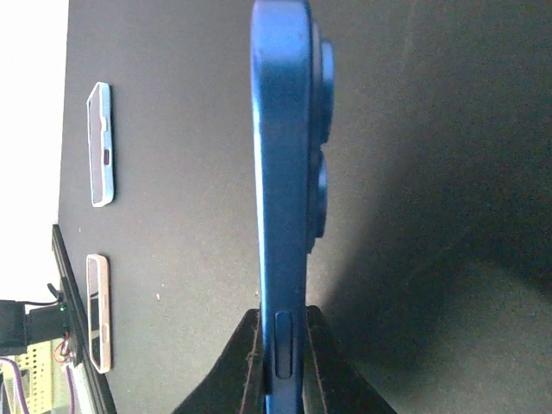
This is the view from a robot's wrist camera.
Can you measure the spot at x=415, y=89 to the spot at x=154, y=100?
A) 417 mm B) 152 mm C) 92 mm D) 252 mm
D
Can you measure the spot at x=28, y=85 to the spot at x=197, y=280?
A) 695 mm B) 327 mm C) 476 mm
A
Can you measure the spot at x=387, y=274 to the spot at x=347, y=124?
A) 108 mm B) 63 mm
B
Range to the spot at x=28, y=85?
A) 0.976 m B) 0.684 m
B
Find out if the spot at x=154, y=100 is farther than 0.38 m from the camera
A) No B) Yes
A
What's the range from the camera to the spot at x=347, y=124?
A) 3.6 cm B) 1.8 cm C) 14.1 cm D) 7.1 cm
C
